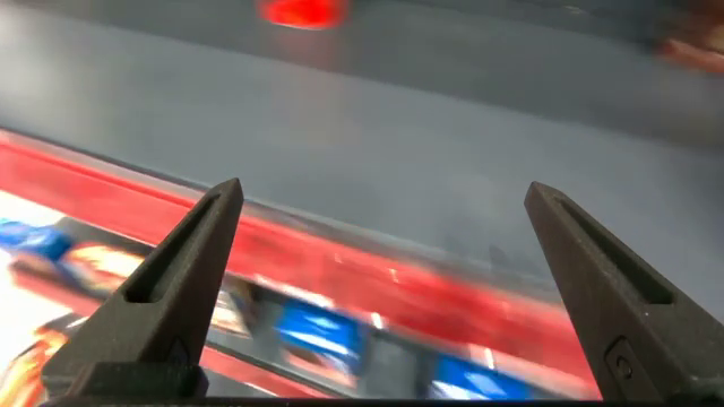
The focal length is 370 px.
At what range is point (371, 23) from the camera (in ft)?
1.05

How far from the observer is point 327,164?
8.53 inches

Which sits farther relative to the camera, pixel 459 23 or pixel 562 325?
pixel 459 23

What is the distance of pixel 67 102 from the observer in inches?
9.63

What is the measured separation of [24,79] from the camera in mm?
257

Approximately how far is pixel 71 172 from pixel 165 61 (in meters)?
0.11

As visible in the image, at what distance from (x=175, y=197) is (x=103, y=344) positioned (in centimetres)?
15.5

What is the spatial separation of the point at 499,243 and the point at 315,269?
0.10 metres

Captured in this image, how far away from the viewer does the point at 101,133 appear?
22.7 cm

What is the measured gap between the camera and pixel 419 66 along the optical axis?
11.13 inches

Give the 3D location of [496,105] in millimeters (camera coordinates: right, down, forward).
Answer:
(94, -68, 254)

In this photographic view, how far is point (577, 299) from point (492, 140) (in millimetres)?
153

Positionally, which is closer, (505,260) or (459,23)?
(505,260)

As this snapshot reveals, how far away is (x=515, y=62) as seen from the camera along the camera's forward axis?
0.29m

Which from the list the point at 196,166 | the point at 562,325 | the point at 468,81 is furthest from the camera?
the point at 468,81

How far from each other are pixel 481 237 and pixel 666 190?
11.7 cm

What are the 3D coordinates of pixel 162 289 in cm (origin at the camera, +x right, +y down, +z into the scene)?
(-4.4, 1.9, 8.2)

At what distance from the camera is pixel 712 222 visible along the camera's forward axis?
193mm

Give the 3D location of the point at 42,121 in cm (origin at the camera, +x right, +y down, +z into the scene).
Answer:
(-20.0, -5.2, 23.2)

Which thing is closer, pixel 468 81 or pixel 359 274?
pixel 359 274

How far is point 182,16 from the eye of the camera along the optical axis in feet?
1.07

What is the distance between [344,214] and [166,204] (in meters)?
0.10

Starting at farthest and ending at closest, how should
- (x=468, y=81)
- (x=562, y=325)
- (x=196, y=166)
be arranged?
(x=468, y=81) → (x=196, y=166) → (x=562, y=325)
